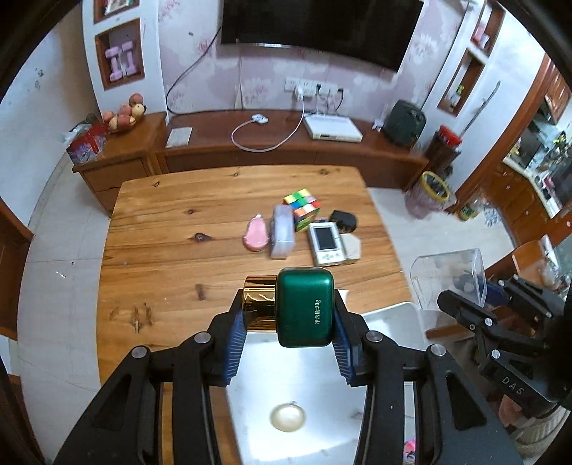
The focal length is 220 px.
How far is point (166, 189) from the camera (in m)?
0.44
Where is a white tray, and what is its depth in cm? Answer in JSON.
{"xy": [304, 376], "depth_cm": 30.3}
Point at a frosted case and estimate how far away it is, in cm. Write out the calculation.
Location: (282, 234)
Endpoints: (282, 204), (282, 259)
Size in the image = 259 - 204 = 55 px
Physical size ≈ 9.9 cm
Depth = focal length × physical size / size in the image = 220 × 9.9 / 55 = 39.6 cm
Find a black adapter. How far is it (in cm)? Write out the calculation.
Location: (343, 219)
Endpoints: (334, 210), (354, 231)
Size in the image = √((354 - 334)² + (231 - 210)²) = 29 px
Physical size ≈ 6.0 cm
Depth = focal length × physical size / size in the image = 220 × 6.0 / 29 = 45.5 cm
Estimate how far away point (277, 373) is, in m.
0.30
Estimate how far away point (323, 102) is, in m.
1.21
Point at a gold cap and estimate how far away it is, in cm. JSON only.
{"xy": [259, 302], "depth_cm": 9.9}
